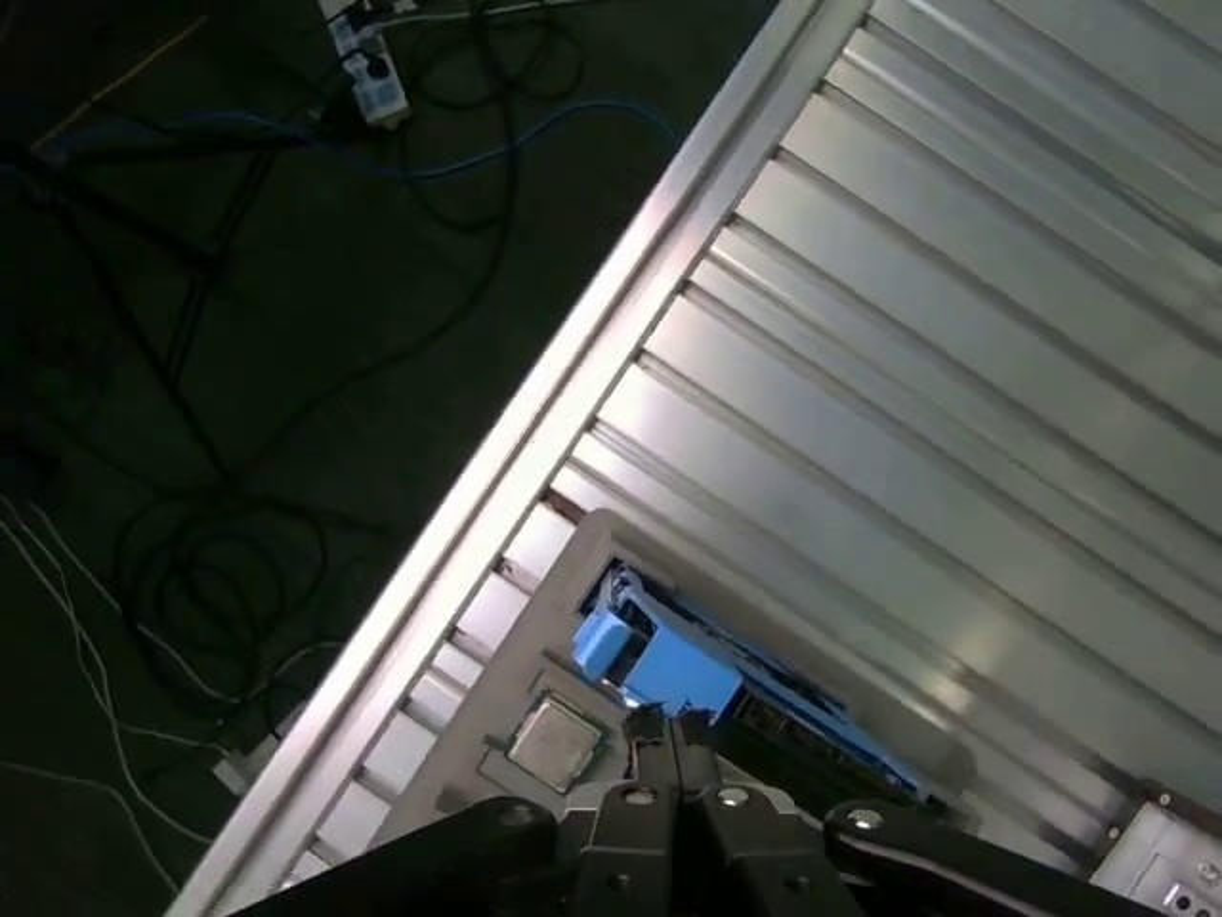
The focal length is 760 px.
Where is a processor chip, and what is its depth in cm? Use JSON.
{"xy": [554, 746], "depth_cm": 33.8}
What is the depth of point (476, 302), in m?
1.199
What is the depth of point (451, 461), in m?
1.193
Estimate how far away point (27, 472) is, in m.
1.201
